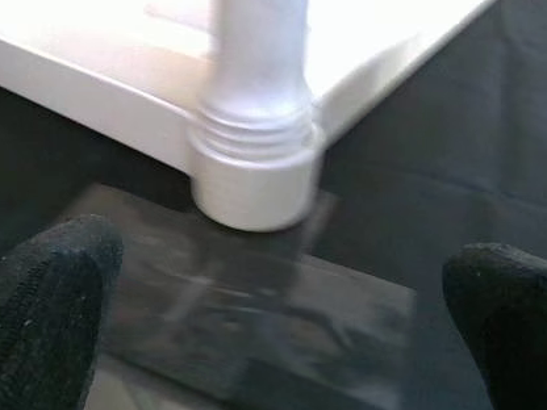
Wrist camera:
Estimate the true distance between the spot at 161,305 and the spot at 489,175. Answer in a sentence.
The direct distance between the spot at 161,305 and the spot at 489,175 works out to 0.189 meters.

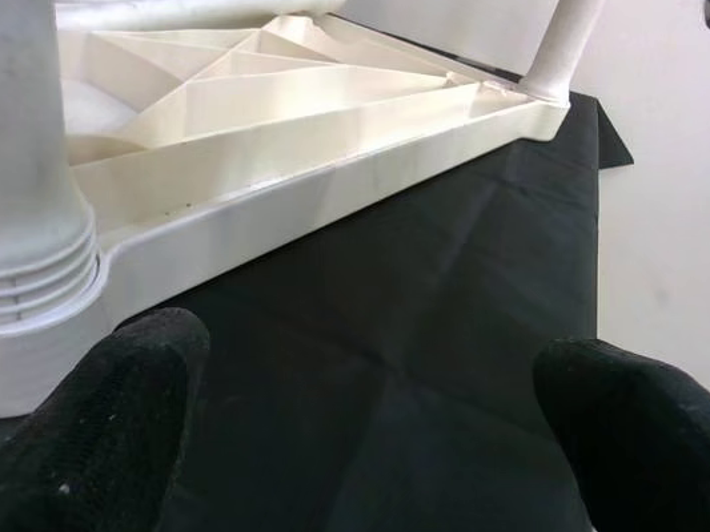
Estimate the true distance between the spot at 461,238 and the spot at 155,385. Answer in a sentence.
The direct distance between the spot at 461,238 and the spot at 155,385 works out to 0.252 meters.

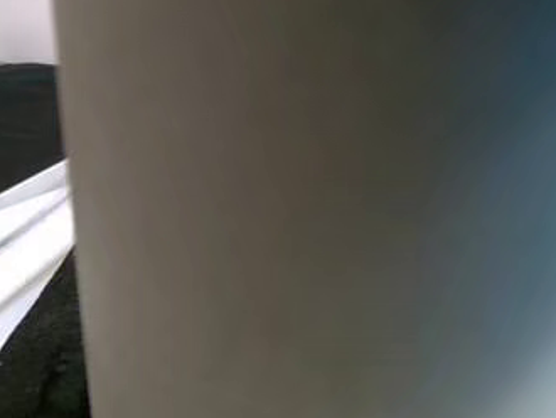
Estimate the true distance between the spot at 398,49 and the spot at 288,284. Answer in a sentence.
The direct distance between the spot at 398,49 and the spot at 288,284 works out to 0.020 meters.

